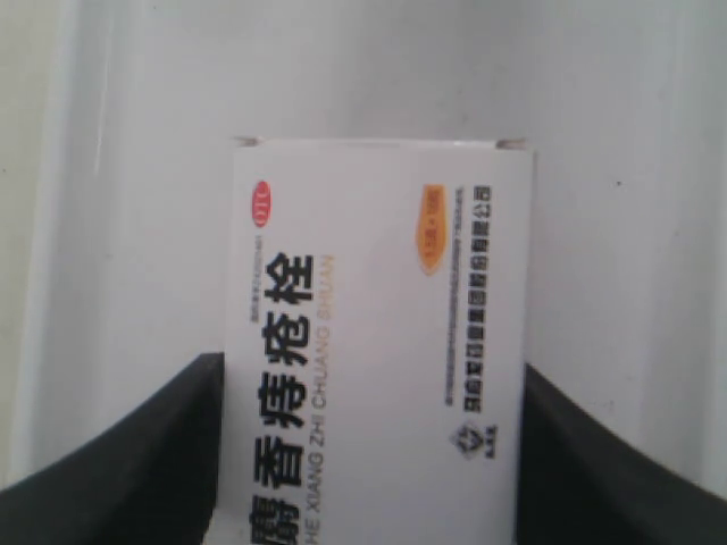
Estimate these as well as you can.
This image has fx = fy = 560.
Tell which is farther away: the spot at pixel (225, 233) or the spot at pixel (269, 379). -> The spot at pixel (225, 233).
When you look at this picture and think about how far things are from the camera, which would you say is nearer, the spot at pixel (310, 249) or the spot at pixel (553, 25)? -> The spot at pixel (310, 249).
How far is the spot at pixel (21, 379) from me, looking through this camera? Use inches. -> Roughly 6.6 inches.
